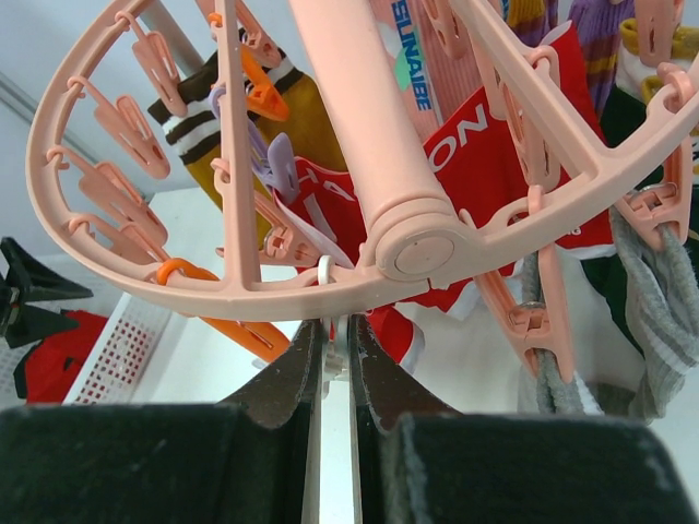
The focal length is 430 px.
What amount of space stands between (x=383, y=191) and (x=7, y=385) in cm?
85.6

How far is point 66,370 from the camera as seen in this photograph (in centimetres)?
65.3

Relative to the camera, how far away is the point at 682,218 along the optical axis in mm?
206

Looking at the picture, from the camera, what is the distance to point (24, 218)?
2.532 ft

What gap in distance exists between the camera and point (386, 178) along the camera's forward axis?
0.392 ft

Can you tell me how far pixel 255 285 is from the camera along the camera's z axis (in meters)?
0.132

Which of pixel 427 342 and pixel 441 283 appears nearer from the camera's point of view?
pixel 441 283

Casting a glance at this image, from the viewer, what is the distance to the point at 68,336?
2.304 ft

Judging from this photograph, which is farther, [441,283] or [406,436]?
[441,283]

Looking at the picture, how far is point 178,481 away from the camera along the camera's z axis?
32mm

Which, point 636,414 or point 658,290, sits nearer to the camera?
point 658,290

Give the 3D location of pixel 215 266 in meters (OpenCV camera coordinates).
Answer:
(-0.211, 0.002, 0.677)

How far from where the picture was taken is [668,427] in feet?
1.111

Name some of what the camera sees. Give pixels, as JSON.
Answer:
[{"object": "hanger", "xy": [274, 293]}, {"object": "orange clip", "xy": [235, 333]}, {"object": "small white clip", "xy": [338, 355]}]

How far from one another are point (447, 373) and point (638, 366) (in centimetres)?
16.9

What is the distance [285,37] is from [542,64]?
0.471 meters

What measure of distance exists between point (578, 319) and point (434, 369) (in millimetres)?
149

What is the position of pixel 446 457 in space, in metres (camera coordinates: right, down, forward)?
(0.008, 0.015, 0.033)
